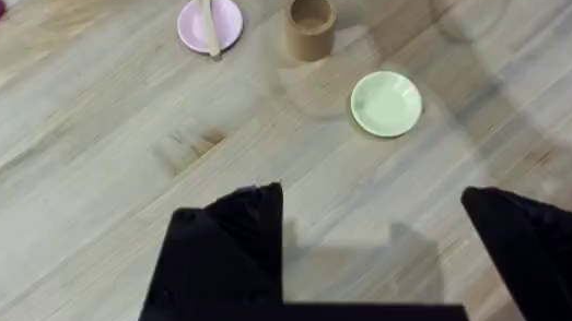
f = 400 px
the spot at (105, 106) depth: 18.5 inches
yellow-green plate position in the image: (385, 105)
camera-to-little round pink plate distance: 19.3 inches
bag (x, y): bag not found
